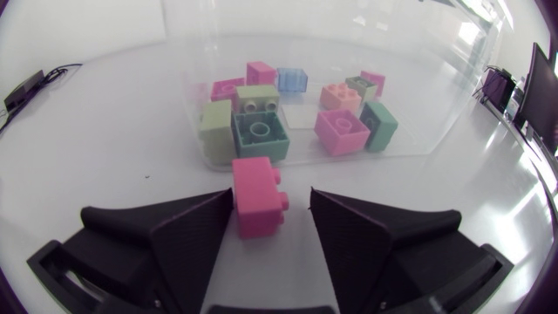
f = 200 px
Is the loose duplo brick near x=258, y=200 at less than 200mm from the camera? Write 1 for yes and 0 for no.
Answer:
1
depth of point x=399, y=169 relative to point x=296, y=262, how much more
Use millimeters. Tell me briefly.
Answer:
56mm farther.
How far is point x=408, y=138 from me, looking through this camera (millimeters)? Tell me briefly.
Answer:
About 148mm from the camera.
What's the distance from my viewpoint to point x=141, y=170 (millimeters)? Tell me briefly.
Answer:
Estimated at 126mm.
Estimate depth: point x=390, y=167. Use millimeters. Tell me briefly.
Answer:
That's 149mm.
What's the range from the camera to point x=212, y=233 (millimeters)? Tell me briefly.
Answer:
Close to 77mm.
